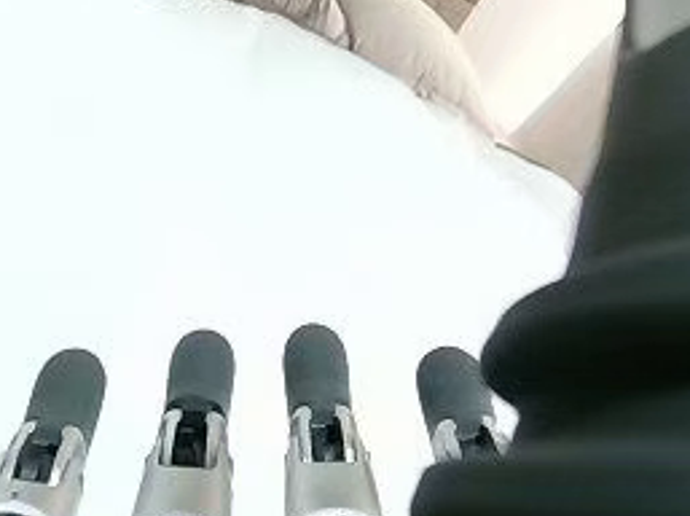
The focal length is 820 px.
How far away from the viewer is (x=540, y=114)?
3.171 m

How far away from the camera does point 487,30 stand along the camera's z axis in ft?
8.822

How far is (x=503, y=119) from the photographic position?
3.135 metres

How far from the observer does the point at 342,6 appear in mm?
1538
